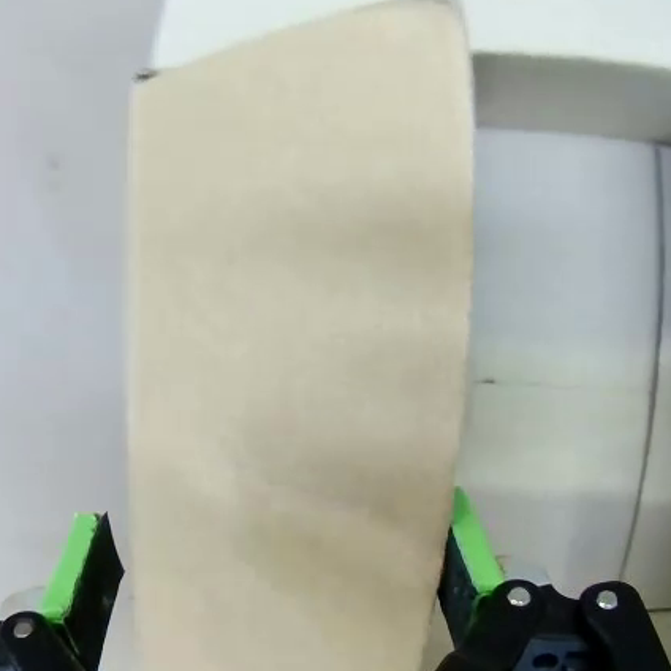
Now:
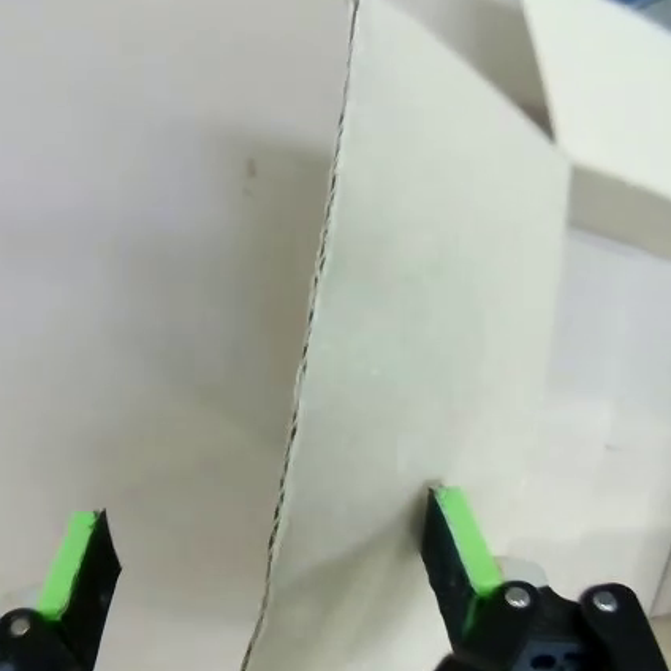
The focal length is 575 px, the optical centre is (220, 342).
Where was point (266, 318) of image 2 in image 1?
[79, 282]
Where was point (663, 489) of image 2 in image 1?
[595, 435]
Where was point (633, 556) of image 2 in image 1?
[560, 522]
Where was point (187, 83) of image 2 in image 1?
[11, 107]
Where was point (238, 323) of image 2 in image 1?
[60, 289]
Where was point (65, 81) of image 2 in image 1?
out of view
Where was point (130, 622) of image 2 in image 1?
[30, 543]
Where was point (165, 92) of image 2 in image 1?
out of view
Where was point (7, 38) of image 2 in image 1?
out of view
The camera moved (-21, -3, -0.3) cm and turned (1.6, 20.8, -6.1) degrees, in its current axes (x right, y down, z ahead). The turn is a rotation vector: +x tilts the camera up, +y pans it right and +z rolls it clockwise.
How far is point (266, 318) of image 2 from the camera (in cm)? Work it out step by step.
Match in image 1: (79, 282)
Lens distortion: small
Corrected for the turn = (79, 282) rotated by (-1.6, -20.8, 6.1) degrees = (-167, 260)
Shift in x = -167 - 266 = -433 px
Pixels from centre = -167 - 220 = -387 px
Depth = (focal length · move right - pixels from centre · move ahead) / shift = (575 · (-21) - (-387) · (-0.3)) / (-433) = (-12075 - 116.1) / (-433) = -12191.1 / (-433) = 28.2 cm
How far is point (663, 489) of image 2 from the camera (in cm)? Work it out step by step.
Match in image 1: (595, 435)
Lens distortion: too large to triangulate
Estimated depth ≈ 29.1 cm
